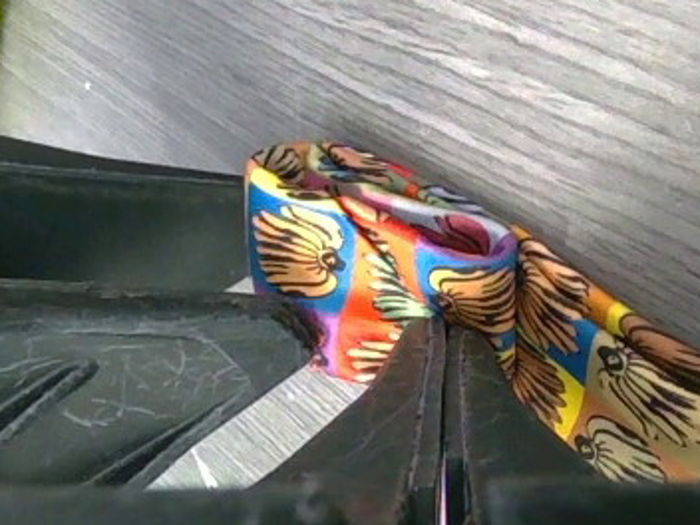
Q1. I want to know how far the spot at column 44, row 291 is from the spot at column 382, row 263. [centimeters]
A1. 5.5 cm

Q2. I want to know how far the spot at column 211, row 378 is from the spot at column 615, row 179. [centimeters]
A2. 7.7 cm

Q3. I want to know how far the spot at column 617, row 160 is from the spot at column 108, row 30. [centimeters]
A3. 15.3 cm

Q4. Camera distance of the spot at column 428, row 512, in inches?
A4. 3.0 in

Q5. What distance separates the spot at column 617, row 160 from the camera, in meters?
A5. 0.122 m

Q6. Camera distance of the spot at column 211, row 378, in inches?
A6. 6.1 in

